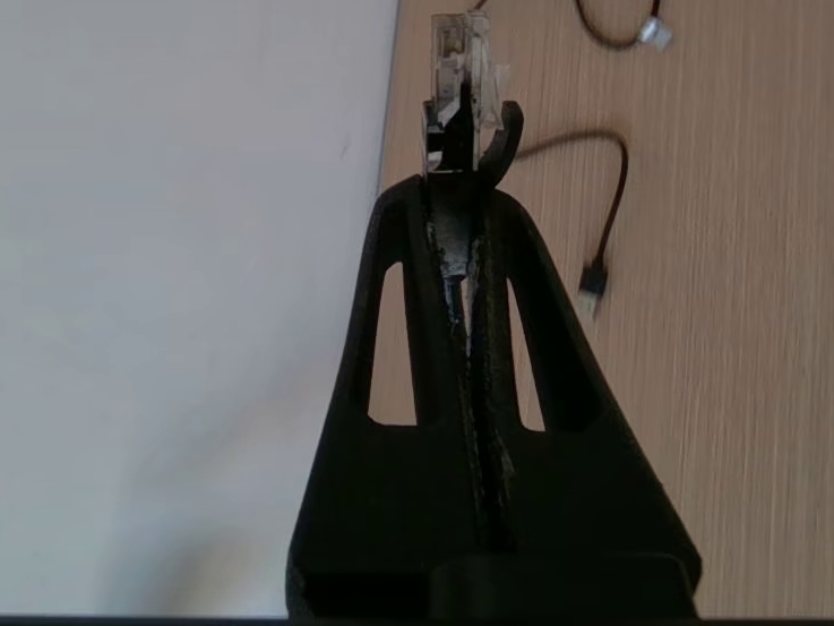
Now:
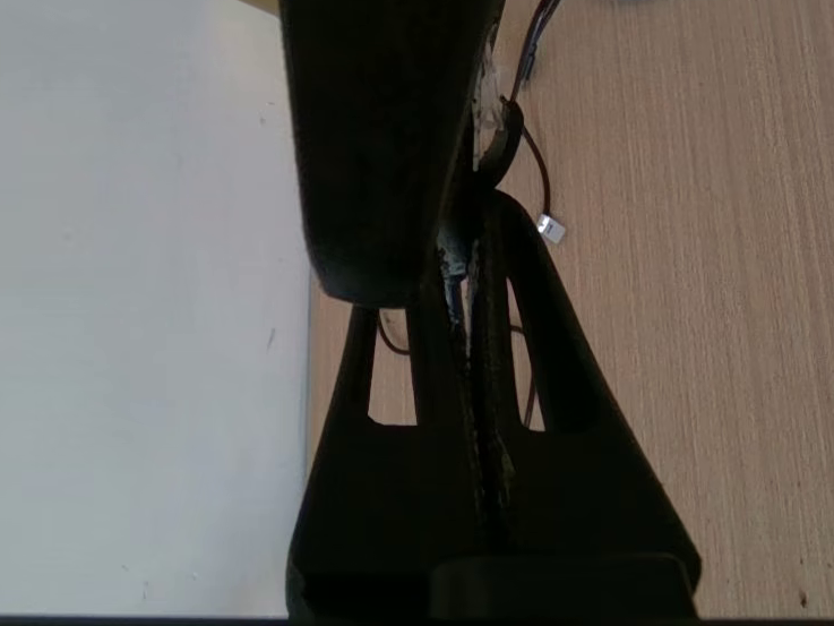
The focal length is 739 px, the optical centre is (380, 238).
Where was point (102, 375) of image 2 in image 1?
[182, 145]
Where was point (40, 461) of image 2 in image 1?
[119, 215]
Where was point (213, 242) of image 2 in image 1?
[295, 37]
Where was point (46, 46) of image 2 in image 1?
out of view
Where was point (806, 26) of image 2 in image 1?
out of view
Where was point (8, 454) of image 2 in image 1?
[91, 202]
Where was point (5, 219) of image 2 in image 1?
out of view
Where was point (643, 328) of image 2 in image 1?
[745, 130]
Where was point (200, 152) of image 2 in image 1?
out of view
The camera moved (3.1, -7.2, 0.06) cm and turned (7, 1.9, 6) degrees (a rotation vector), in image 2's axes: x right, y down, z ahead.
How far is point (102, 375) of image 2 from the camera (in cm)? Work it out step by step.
Same point in image 1: (182, 145)
Lens distortion: small
Corrected for the turn = (182, 145) rotated by (-7, -1.9, -6) degrees = (153, 258)
Shift in y = 258 - 375 = -117 px
Pixels from centre = 258 - 238 = 20 px
Depth = (focal length × move down - pixels from centre × move ahead) / shift = (739 × (-7.2) - 20 × 0.06) / (-117) = (-5320.8 - 1.2) / (-117) = -5322 / (-117) = 45.5 cm
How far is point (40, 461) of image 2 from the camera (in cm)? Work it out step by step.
Same point in image 1: (119, 215)
Lens distortion: small
Corrected for the turn = (119, 215) rotated by (-7, -1.9, -6) degrees = (93, 335)
Shift in y = 335 - 461 = -126 px
Pixels from centre = 335 - 238 = 97 px
Depth = (focal length × move down - pixels from centre × move ahead) / shift = (739 × (-7.2) - 97 × 0.06) / (-126) = (-5320.8 - 5.82) / (-126) = -5326.62 / (-126) = 42.3 cm
